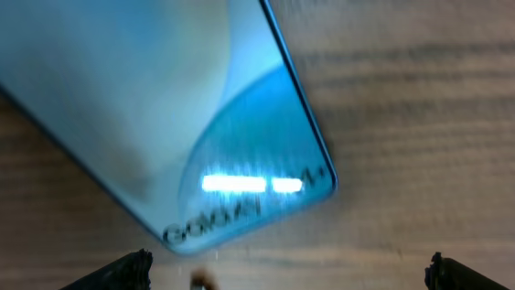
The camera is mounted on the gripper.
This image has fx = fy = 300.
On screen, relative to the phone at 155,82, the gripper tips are lower.
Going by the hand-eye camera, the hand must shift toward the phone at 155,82 up.
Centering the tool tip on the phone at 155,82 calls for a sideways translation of 3.9 cm to the left.
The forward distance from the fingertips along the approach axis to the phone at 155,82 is 1.7 cm.
